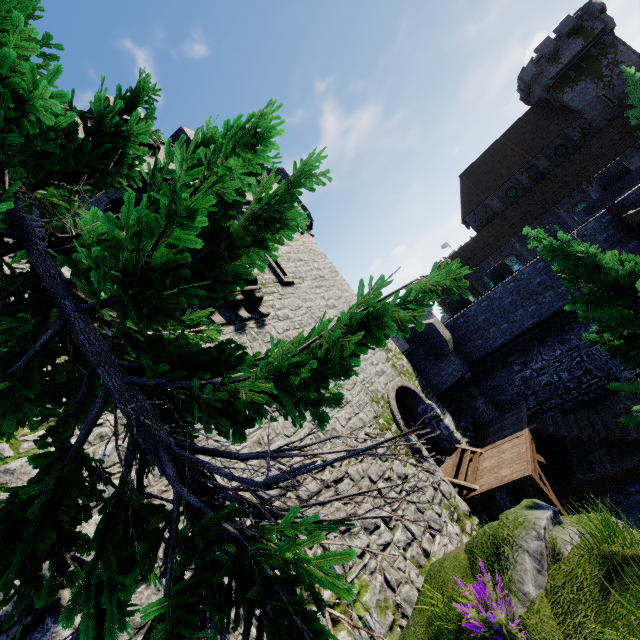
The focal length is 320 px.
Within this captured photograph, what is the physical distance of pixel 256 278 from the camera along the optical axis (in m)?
10.5

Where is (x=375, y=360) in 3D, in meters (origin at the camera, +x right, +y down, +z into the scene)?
(2.37, 1.73, 13.69)

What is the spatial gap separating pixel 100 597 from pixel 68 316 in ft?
6.92

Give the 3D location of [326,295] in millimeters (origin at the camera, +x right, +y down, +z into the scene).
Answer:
(293, -1104, 14414)

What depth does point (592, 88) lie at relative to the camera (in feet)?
112

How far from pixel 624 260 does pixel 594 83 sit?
42.8m

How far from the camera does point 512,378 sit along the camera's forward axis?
56.7 ft

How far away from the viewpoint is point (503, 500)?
1190 centimetres

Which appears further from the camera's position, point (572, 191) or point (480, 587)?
point (572, 191)

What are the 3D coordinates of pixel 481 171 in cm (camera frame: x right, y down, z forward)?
(2109, -1939, 4178)

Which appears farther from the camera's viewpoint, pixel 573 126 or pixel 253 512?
pixel 573 126

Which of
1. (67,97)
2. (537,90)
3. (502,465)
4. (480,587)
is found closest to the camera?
(67,97)

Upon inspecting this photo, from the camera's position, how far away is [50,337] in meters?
2.64

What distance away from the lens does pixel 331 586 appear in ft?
4.50

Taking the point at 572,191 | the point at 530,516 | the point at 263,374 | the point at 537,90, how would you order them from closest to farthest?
the point at 263,374
the point at 530,516
the point at 572,191
the point at 537,90

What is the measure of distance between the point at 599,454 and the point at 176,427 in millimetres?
15159

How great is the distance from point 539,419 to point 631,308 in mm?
8099

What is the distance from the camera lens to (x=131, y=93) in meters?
3.43

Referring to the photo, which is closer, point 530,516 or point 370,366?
point 530,516

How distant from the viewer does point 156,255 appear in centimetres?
218

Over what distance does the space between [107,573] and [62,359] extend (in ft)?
16.6

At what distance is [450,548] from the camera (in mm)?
8328

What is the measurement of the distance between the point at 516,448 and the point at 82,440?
44.2 ft
